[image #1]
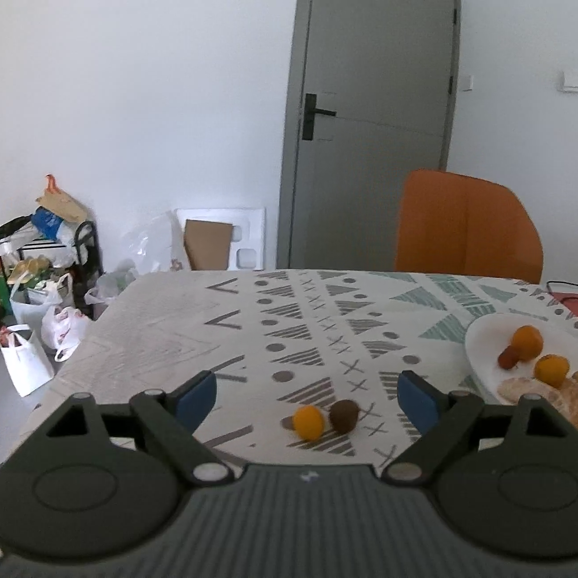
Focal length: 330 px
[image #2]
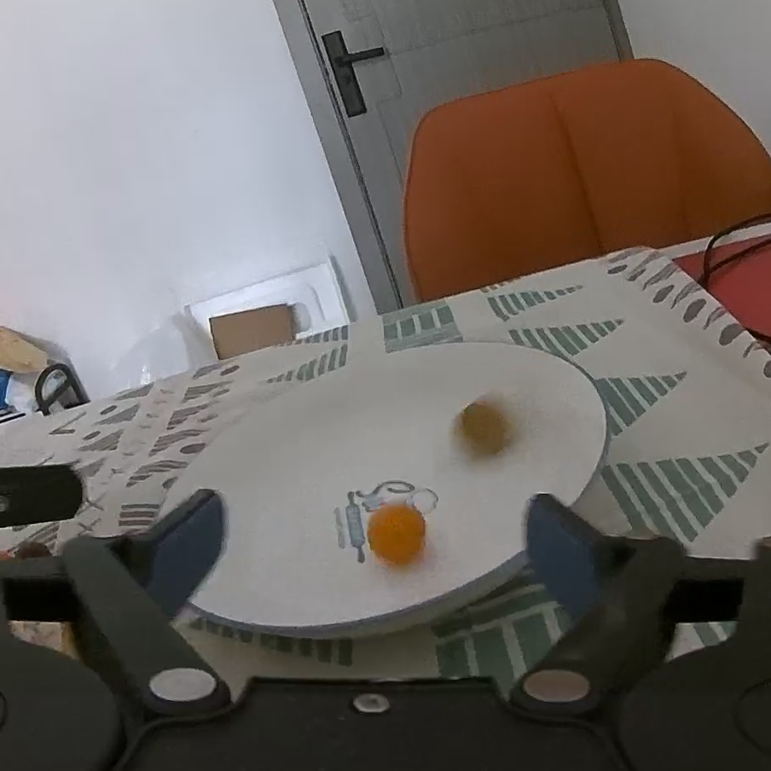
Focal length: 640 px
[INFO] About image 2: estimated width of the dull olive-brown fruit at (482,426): 3 centimeters.
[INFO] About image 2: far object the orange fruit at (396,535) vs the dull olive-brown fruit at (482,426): The dull olive-brown fruit.
